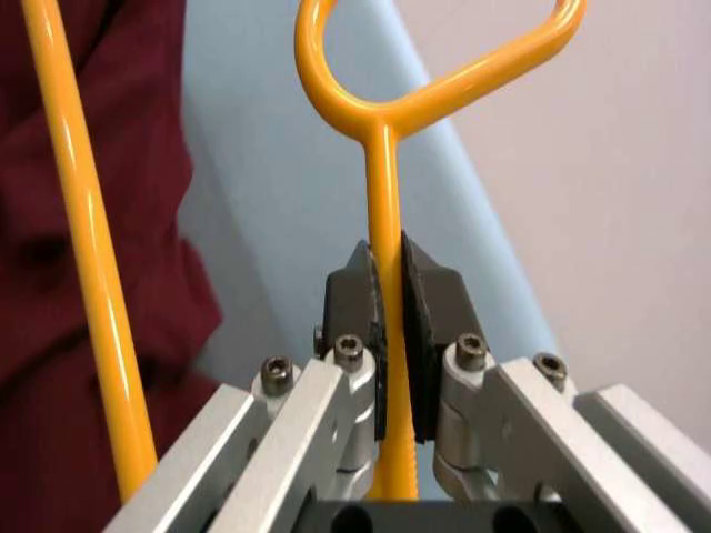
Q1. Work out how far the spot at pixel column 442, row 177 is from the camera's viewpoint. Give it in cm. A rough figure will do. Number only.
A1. 55

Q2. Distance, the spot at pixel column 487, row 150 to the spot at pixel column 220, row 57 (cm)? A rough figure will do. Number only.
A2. 51

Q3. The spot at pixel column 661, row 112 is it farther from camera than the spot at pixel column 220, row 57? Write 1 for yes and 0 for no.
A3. 0

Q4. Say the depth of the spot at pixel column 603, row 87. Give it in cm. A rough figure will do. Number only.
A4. 58

